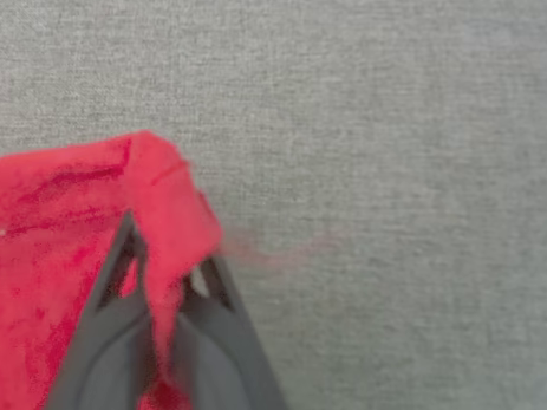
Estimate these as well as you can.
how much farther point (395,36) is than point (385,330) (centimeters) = 3.3
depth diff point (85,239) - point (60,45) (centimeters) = -3.5
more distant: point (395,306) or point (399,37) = point (399,37)
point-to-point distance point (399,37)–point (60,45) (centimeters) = 10.9
